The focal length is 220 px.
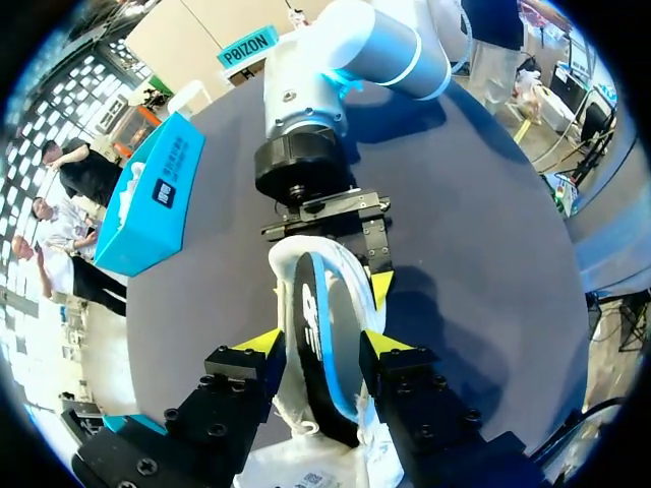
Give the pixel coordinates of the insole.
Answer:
[320, 305]

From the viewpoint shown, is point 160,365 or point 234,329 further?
point 160,365

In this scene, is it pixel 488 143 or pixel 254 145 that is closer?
pixel 488 143

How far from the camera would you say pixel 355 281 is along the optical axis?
0.479ft

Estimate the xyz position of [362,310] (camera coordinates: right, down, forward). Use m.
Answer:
(0.026, 0.041, 0.138)

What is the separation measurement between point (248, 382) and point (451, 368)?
0.668 feet

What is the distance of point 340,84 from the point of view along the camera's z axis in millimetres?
218

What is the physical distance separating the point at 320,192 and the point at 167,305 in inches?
15.07

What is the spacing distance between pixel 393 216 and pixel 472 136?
0.199 meters

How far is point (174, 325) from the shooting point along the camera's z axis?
1.032 feet

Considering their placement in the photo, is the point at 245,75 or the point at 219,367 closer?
the point at 219,367

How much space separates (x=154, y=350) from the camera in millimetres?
319

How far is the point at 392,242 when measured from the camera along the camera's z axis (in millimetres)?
237

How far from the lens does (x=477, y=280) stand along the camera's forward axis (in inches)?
7.46

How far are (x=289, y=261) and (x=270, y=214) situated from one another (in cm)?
18.5

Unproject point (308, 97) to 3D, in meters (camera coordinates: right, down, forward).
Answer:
(-0.016, -0.159, 0.184)

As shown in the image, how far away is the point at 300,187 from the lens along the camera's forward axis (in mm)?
162

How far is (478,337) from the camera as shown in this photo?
170mm
